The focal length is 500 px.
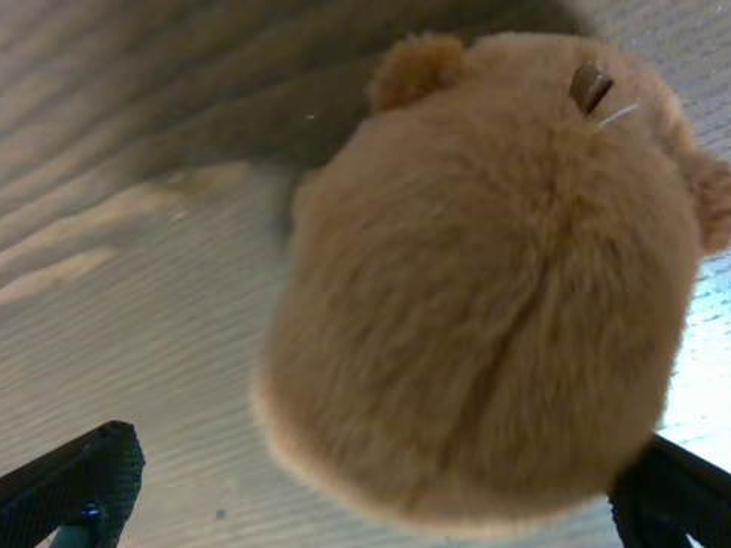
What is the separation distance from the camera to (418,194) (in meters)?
0.074

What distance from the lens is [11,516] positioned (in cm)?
6.8

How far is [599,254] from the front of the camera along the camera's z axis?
6.9 cm

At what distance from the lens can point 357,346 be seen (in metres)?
0.078

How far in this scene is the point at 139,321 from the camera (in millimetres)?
180

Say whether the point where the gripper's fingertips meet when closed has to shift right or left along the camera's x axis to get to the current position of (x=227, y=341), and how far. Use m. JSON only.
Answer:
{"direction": "left", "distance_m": 0.048}

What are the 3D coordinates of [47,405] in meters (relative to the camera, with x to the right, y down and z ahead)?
(-0.131, 0.054, 0.202)

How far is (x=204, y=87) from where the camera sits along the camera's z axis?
146mm

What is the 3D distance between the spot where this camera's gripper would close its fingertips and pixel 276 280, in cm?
8.1

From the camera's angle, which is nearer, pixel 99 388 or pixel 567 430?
pixel 567 430

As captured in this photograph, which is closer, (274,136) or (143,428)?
(274,136)

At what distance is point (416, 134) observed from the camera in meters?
0.077

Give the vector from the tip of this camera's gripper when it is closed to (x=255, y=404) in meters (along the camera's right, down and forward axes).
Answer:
(-0.040, 0.014, 0.088)

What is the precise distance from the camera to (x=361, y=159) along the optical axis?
0.269 feet

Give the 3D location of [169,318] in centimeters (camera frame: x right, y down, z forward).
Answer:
(-7.0, 1.6, 17.7)

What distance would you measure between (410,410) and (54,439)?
198mm

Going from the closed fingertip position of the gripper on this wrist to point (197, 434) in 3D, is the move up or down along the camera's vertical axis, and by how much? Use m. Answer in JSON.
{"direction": "down", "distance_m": 0.029}

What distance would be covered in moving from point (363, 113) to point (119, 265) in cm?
10.1

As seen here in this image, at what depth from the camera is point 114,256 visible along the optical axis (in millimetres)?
172

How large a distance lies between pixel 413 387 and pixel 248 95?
107 mm

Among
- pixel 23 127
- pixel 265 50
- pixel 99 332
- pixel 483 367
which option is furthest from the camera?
pixel 99 332

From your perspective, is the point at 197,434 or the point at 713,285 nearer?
the point at 713,285

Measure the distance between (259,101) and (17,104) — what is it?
0.272 feet

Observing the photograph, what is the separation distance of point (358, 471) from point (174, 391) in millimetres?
126

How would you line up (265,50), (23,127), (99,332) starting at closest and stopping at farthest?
(265,50)
(23,127)
(99,332)

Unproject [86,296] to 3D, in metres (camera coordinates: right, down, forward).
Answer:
(-0.102, 0.008, 0.180)

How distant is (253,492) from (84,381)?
8.0cm
